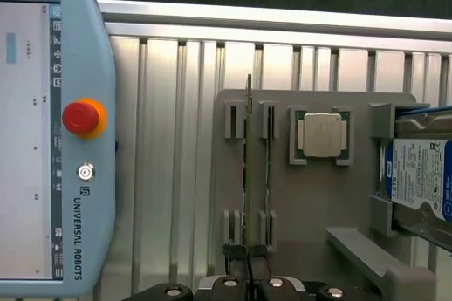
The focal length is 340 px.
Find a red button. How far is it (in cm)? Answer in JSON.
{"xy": [79, 118], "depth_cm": 29.6}
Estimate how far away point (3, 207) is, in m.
0.324
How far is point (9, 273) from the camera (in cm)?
32.7
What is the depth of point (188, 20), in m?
0.358
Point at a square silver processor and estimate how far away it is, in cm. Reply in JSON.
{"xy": [322, 128], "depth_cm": 34.0}
